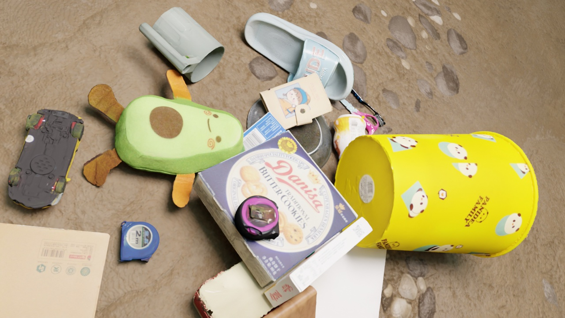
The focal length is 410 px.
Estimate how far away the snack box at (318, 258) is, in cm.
56.0
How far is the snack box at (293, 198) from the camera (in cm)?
60.4
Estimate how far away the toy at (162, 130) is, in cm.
62.4
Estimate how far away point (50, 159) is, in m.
0.542
